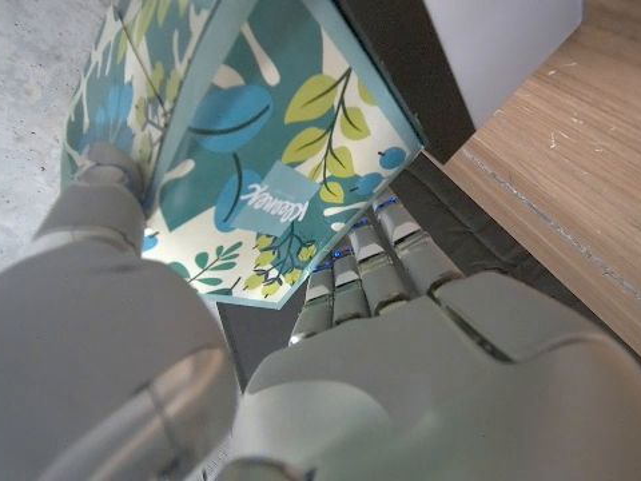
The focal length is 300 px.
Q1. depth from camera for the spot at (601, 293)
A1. 38.0 centimetres

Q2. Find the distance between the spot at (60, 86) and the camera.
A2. 76.0 centimetres

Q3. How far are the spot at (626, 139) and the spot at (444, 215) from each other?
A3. 55.5 centimetres

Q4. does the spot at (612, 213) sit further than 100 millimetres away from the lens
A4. yes

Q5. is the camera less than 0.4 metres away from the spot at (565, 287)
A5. no

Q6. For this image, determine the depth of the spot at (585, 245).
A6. 30.8 centimetres

